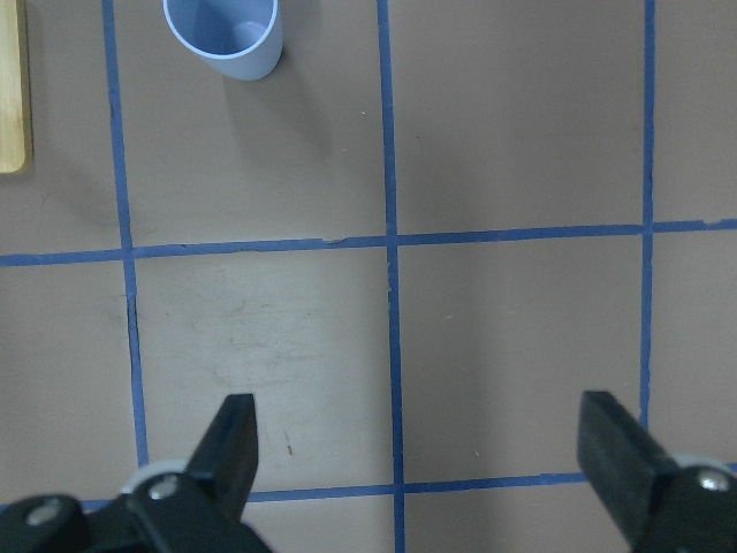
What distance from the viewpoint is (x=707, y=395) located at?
0.52 meters

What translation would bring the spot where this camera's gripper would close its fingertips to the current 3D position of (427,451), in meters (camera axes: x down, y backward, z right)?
(0.129, -0.353, 0.036)

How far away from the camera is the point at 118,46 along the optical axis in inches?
18.47

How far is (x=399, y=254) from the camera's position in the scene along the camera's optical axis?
1.623 feet

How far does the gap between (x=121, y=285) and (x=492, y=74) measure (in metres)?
0.39

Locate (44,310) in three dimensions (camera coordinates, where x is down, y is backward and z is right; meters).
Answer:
(0.033, -0.486, -0.302)

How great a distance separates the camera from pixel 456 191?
0.49 meters

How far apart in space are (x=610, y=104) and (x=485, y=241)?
16.8 centimetres

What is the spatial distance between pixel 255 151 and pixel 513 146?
0.764ft

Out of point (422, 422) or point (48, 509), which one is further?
point (422, 422)

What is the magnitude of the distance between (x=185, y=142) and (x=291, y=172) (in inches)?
3.82

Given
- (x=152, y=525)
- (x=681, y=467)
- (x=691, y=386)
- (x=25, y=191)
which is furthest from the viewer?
(x=691, y=386)

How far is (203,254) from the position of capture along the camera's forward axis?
48.8 centimetres

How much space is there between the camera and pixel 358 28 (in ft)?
1.56

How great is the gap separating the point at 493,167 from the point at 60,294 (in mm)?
409

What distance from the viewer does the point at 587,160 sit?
49.3cm

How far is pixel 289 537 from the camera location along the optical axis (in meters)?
0.52

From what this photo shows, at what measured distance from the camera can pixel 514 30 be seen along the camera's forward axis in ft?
1.58

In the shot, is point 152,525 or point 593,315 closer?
point 152,525

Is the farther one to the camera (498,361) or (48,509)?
(498,361)

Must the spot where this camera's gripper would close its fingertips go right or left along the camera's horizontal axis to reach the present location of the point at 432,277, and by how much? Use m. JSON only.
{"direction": "right", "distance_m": 0.039}

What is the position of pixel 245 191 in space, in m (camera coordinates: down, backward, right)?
(-0.074, -0.484, -0.119)

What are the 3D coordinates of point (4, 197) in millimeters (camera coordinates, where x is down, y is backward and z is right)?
(-68, -476, -332)

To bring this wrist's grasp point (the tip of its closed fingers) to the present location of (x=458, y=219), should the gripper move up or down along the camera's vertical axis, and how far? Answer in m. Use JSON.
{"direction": "up", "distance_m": 0.089}

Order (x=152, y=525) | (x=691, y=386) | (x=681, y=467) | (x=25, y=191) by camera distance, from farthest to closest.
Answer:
(x=691, y=386), (x=25, y=191), (x=681, y=467), (x=152, y=525)

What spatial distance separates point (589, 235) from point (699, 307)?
0.13 meters

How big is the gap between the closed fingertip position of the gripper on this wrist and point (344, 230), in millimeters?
343
